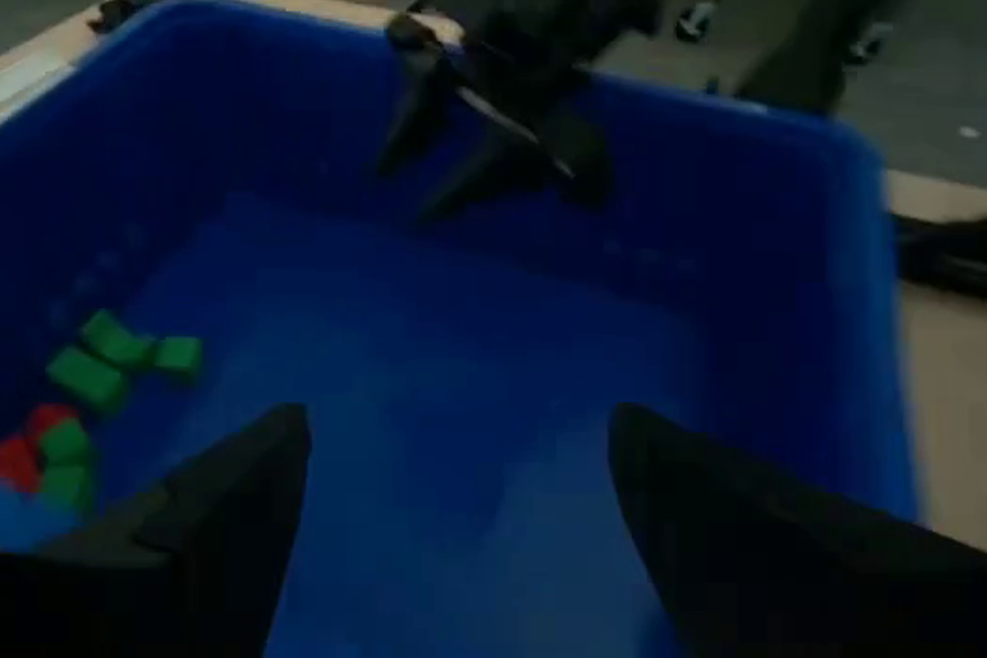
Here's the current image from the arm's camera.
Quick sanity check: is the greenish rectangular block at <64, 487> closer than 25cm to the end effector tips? Nope.
